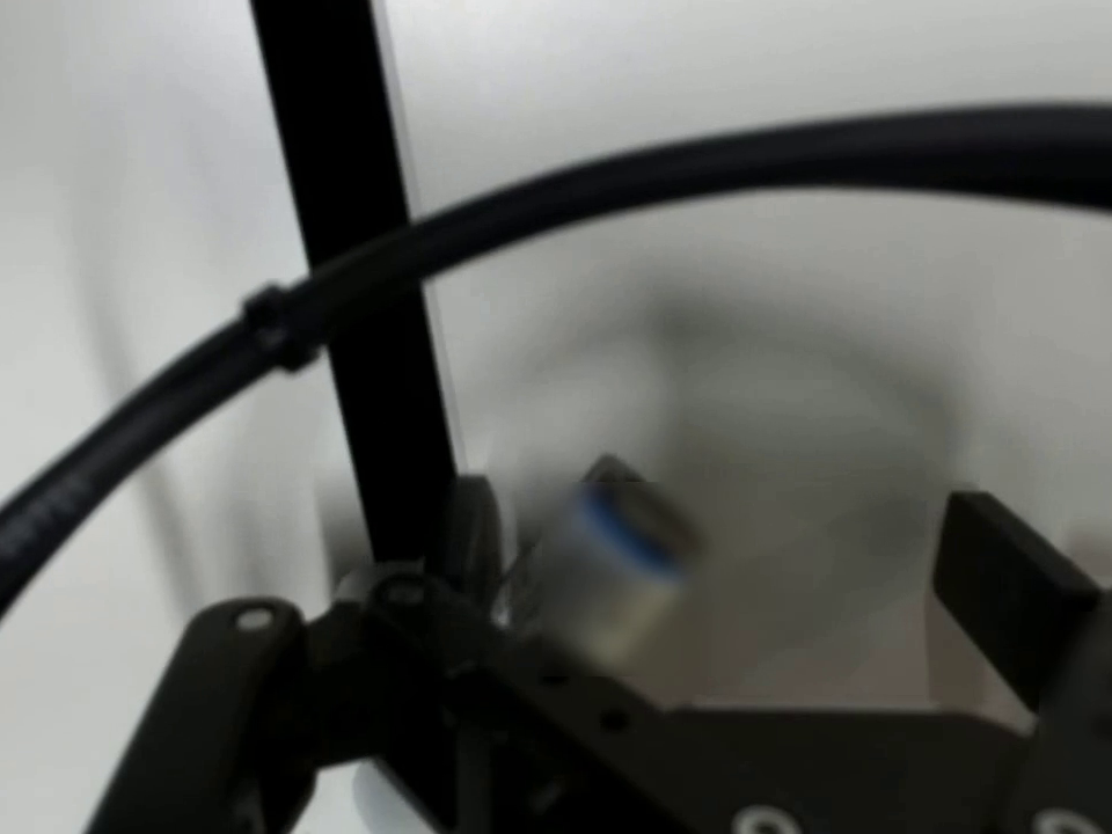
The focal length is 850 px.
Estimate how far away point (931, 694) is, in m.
0.178
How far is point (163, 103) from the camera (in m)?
0.139
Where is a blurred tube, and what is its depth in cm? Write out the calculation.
Position in the image: (612, 568)
Opposite edges: (544, 527), (664, 619)
Size in pixels = √((664 − 544)² + (619 − 527)²) = 151 px
True size ≈ 3.1 cm
Depth = focal length × true size ÷ size in pixels = 850 × 3.1 ÷ 151 = 17.5 cm
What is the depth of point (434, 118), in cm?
14.1
